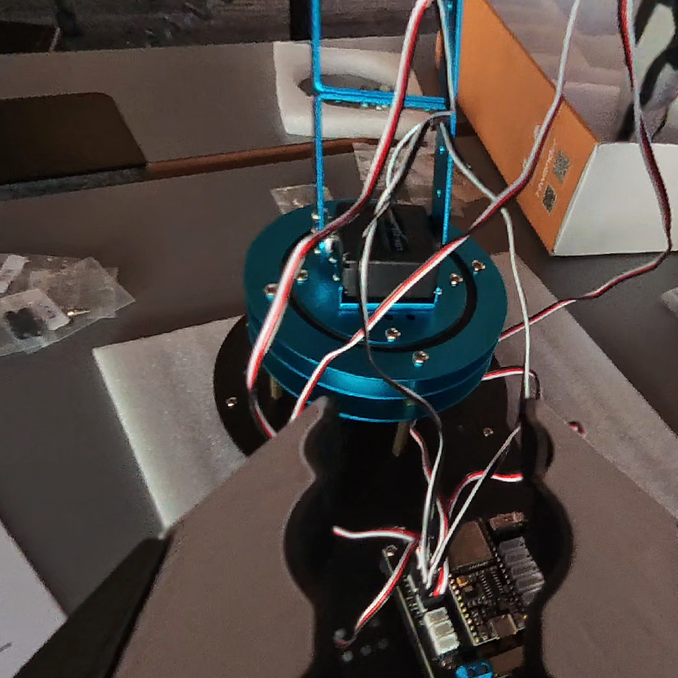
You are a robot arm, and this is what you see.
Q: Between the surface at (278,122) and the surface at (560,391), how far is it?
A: 323 mm.
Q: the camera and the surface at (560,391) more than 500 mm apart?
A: No.
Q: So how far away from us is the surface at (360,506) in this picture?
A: 282 mm.
